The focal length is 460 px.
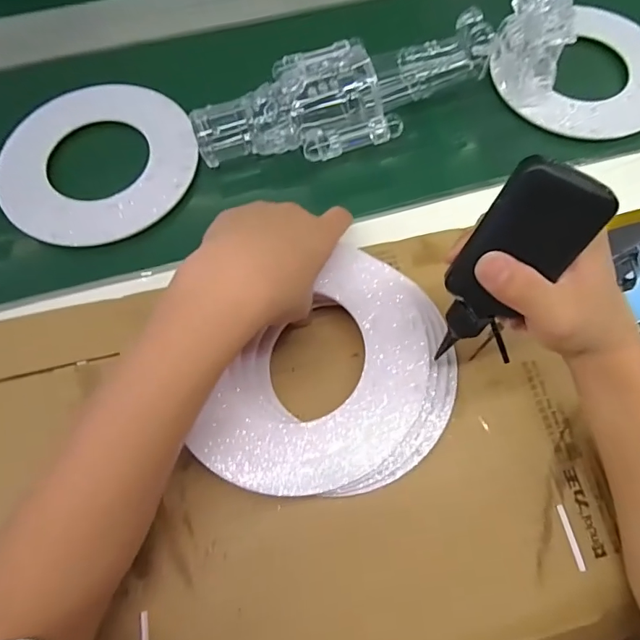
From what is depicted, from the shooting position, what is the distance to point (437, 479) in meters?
0.356

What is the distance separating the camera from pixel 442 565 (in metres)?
0.343

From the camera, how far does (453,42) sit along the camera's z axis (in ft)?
1.470

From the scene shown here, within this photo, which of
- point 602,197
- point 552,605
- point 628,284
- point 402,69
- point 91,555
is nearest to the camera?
point 602,197

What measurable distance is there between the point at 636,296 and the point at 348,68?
0.331 m

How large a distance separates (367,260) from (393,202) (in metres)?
0.198

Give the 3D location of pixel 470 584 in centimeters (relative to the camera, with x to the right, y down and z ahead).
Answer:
(11.0, 19.2, 33.5)

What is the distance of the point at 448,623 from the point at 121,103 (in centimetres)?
56.0

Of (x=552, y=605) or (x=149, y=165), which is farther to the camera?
(x=149, y=165)

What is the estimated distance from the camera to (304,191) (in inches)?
19.92

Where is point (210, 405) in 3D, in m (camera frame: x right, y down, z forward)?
(-0.079, 0.061, 0.340)

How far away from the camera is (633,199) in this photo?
0.470m

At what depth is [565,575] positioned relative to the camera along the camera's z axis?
32.2 cm

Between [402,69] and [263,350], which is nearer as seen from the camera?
[263,350]

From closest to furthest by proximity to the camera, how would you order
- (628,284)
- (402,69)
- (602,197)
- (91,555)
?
(602,197)
(91,555)
(628,284)
(402,69)

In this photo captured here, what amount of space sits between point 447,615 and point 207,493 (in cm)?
19.8

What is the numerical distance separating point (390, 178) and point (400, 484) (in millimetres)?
336

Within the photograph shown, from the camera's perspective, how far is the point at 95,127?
0.485 meters

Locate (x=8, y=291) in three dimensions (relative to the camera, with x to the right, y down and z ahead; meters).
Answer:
(-0.328, -0.031, 0.507)

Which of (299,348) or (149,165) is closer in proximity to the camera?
(299,348)

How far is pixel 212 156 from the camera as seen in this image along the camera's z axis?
44.7cm

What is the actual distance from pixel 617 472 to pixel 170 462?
0.971ft

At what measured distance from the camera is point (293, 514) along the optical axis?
35.5 cm
